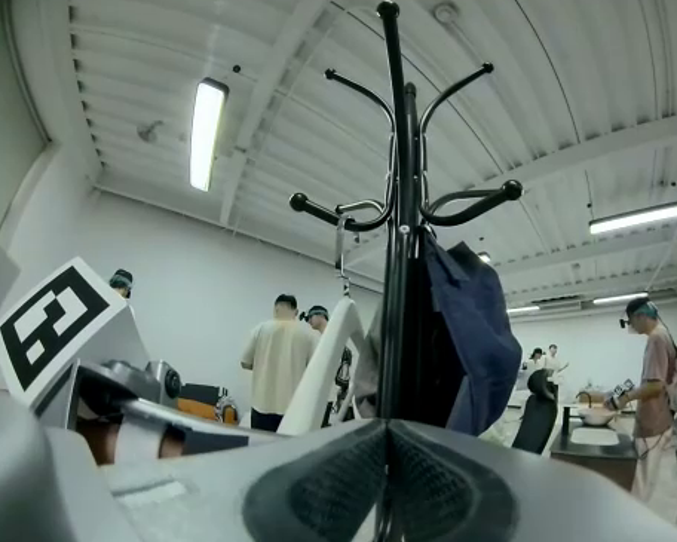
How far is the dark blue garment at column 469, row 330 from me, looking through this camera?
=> Close to 15.9 cm.
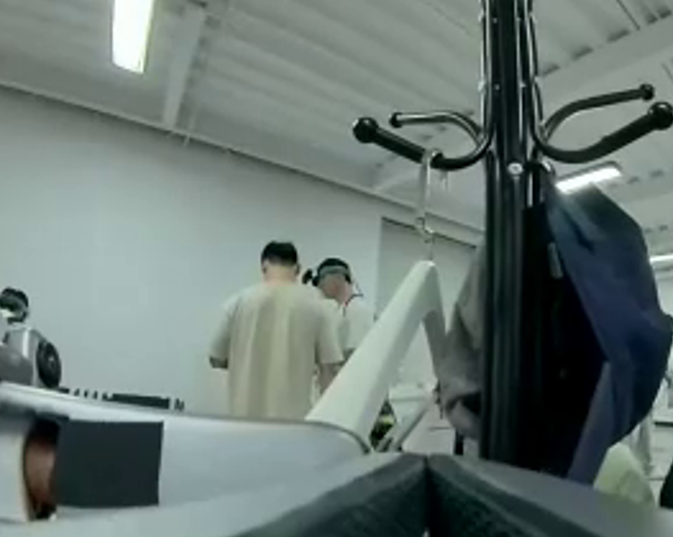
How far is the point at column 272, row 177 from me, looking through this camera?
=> Close to 381.8 cm.
